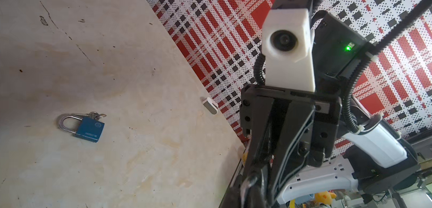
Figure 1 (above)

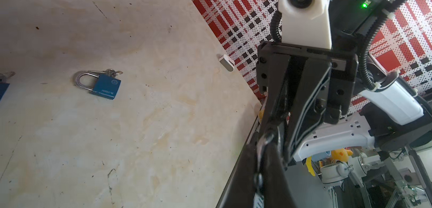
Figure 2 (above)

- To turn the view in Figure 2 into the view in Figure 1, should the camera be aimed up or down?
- Up
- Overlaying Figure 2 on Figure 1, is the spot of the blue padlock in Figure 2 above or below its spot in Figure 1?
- Above
